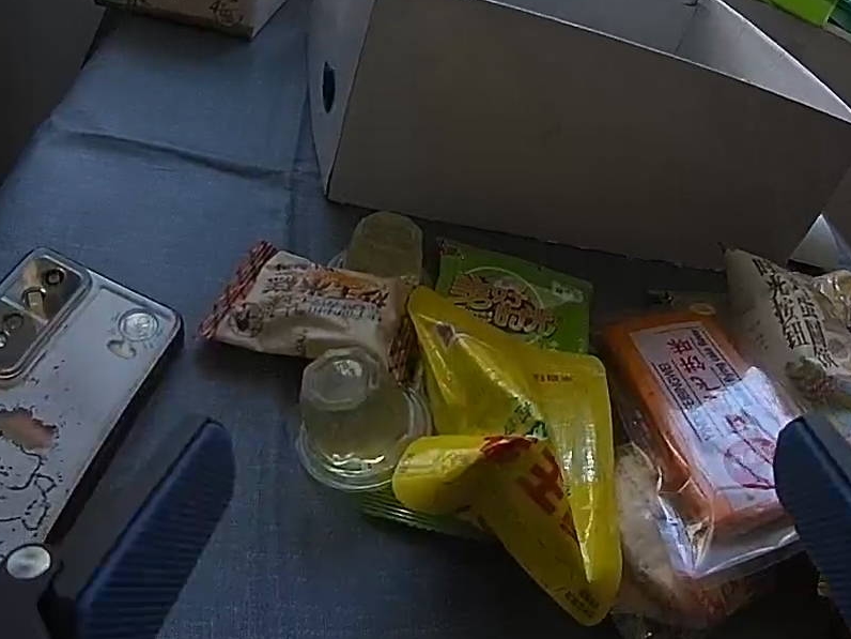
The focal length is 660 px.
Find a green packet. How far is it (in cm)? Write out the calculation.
Pixel: (529, 302)
Edges: (438, 269), (589, 323)
Apparent span = √((589 − 438)² + (323 − 269)²) = 160 px
True span ≈ 7.1 cm
Distance from the camera = focal length × true span ÷ apparent span = 660 × 7.1 ÷ 160 = 29.3 cm
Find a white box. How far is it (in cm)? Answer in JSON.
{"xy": [499, 75], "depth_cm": 28.7}
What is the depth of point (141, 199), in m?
0.272
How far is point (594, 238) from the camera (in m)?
0.360
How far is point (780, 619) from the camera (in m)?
0.212
